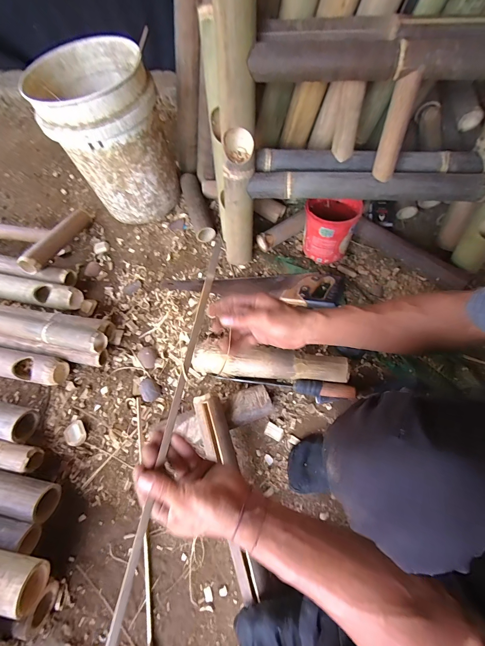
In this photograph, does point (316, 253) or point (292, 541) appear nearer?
point (292, 541)

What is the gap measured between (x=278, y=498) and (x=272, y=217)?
2.478ft

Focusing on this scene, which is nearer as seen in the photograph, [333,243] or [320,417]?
[320,417]

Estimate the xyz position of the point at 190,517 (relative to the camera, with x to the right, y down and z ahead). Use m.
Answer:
(-0.052, 0.196, 0.289)

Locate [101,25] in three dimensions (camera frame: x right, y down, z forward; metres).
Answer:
(-0.672, -1.418, 1.369)

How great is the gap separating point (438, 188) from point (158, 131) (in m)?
0.726

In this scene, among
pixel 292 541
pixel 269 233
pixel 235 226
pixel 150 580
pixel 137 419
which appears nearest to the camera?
pixel 292 541

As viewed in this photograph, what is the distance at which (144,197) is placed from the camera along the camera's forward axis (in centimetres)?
87.0

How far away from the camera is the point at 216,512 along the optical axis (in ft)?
0.954

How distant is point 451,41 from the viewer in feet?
1.737

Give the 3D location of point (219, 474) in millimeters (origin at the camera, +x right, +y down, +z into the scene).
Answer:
(-27, 176, 332)

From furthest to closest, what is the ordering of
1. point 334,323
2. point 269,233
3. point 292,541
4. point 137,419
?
point 269,233 > point 137,419 > point 334,323 > point 292,541

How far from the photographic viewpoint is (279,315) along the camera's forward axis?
0.381m

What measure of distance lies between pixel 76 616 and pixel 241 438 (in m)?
0.429

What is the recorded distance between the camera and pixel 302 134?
819 millimetres

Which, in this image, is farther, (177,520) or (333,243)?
(333,243)

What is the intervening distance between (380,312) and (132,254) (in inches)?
30.38

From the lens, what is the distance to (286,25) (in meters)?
0.554

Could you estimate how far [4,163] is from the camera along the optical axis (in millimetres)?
1152

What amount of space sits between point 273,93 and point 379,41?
234 mm

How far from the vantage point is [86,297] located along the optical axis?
32.92 inches

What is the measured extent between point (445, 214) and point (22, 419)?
1.233 m

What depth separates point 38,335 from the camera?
69.1cm
